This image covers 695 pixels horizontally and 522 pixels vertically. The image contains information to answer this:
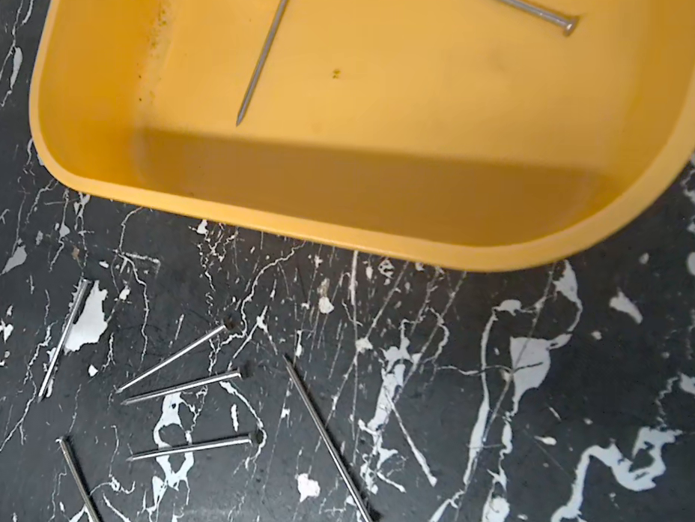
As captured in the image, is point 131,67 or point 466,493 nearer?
point 466,493

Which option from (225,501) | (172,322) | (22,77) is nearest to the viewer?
(225,501)

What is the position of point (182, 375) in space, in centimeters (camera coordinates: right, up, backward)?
(-8.4, -5.4, -24.2)

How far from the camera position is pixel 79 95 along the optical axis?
23.2 cm

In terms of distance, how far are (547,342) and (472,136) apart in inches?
3.19

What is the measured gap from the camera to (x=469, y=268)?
0.500ft

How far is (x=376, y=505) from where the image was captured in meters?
0.210

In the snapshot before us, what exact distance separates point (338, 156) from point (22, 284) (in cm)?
21.0

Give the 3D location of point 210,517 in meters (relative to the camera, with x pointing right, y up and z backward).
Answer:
(-0.065, -0.113, -0.225)

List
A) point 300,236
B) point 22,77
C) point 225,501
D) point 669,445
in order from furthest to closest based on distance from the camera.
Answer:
point 22,77 → point 225,501 → point 669,445 → point 300,236

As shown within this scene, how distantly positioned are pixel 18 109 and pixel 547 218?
32.2cm

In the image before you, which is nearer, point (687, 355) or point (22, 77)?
point (687, 355)

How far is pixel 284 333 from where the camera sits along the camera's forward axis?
0.764 feet

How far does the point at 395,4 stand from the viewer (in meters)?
0.244

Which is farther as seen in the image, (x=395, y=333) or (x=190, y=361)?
(x=190, y=361)

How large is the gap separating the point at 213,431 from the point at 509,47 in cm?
20.1

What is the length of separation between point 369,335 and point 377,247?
0.238 feet

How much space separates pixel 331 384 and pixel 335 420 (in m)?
0.014

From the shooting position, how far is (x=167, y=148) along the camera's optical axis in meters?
0.263

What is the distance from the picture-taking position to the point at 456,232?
219mm

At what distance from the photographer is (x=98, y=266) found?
26.8 cm

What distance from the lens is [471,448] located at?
20.6 cm

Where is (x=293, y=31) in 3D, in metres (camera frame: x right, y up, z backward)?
(-0.029, 0.106, -0.256)
